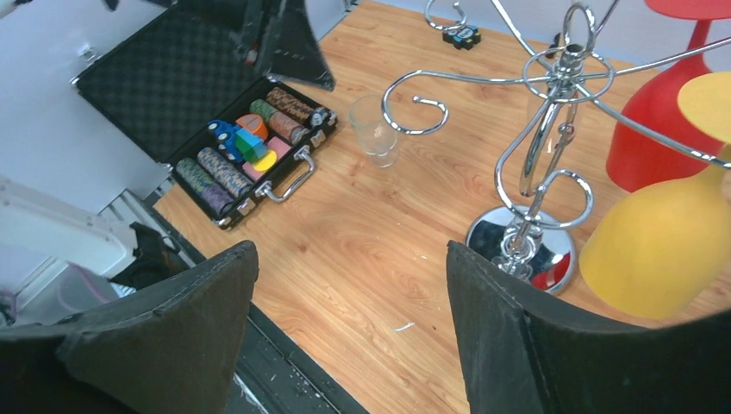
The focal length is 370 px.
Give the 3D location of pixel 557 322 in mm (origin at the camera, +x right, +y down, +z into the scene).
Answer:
(36, 21, 67)

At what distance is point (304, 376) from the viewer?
514 mm

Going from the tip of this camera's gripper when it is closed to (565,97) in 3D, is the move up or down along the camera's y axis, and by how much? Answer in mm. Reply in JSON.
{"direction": "up", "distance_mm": 92}

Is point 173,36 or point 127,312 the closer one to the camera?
point 127,312

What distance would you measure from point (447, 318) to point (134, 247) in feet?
1.430

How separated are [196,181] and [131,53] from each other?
249 millimetres

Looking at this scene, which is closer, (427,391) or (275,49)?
(275,49)

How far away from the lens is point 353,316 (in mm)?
533

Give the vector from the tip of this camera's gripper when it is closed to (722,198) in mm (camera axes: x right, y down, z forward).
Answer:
(228, -22, 76)

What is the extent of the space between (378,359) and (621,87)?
0.590m

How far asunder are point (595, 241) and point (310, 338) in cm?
38.8

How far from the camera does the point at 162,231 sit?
706 mm

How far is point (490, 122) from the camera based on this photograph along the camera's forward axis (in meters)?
0.645

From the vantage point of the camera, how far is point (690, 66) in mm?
274

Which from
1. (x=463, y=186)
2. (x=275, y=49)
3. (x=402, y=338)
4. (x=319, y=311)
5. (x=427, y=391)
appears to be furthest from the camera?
(x=463, y=186)

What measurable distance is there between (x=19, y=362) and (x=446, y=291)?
1.663 feet

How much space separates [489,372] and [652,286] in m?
0.243

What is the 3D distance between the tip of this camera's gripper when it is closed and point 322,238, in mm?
467

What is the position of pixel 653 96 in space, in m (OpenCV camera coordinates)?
(0.233, -0.087, 0.292)

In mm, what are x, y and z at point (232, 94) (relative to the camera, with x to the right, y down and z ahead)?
(-274, -233, 779)

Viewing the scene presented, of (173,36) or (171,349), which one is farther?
(173,36)

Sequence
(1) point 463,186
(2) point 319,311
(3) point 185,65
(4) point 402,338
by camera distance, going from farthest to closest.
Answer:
(3) point 185,65 → (1) point 463,186 → (2) point 319,311 → (4) point 402,338

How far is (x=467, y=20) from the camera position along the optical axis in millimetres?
788

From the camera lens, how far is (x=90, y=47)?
0.627 meters

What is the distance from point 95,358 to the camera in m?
0.062

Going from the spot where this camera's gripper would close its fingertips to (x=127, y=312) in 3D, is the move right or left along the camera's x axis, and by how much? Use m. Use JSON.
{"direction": "left", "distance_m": 0.044}

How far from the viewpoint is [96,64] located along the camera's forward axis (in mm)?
622
